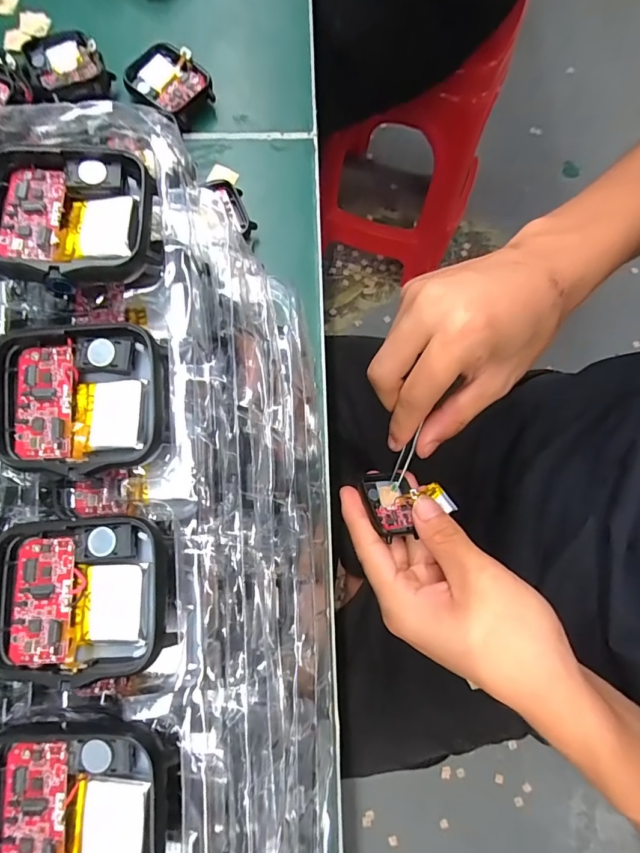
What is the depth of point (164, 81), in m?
0.230
